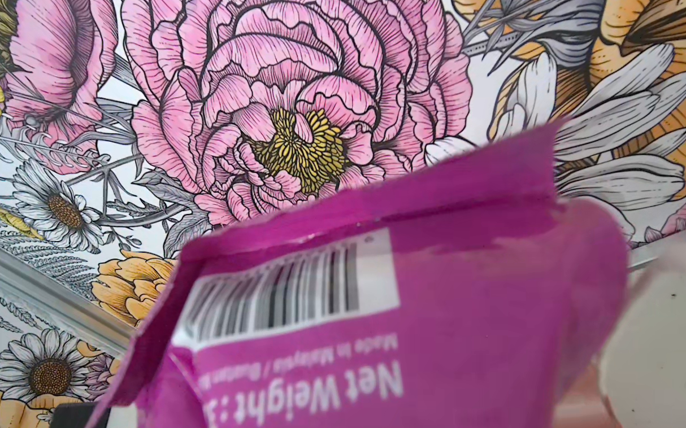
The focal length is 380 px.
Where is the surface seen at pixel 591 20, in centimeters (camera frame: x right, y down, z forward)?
(19.3, -13.7, 31.6)

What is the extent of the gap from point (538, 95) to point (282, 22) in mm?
230

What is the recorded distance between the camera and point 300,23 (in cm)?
34.9

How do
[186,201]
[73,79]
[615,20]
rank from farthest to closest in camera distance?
[186,201] > [73,79] > [615,20]

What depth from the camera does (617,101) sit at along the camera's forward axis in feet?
1.14

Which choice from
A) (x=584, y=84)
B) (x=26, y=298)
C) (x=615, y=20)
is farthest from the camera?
(x=26, y=298)

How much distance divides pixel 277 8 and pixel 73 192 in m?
0.34

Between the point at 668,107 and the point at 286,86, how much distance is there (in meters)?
0.34

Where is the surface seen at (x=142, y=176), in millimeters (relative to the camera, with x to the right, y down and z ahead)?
(-234, -36, 462)

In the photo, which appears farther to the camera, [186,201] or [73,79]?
[186,201]

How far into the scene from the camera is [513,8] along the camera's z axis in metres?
0.32

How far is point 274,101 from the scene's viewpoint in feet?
1.28

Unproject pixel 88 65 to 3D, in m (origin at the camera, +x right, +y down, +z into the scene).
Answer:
(-0.242, -0.128, 0.396)

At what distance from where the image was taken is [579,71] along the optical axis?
337 mm

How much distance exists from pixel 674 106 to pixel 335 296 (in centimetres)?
41.4

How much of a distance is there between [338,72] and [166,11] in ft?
0.50

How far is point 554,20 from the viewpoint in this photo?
12.62 inches

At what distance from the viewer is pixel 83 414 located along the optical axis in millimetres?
162

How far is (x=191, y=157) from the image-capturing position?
438mm

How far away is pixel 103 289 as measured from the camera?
0.60m

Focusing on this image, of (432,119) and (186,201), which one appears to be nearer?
(432,119)

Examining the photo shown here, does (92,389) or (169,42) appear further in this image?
(92,389)

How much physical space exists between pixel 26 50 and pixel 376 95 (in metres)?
0.33
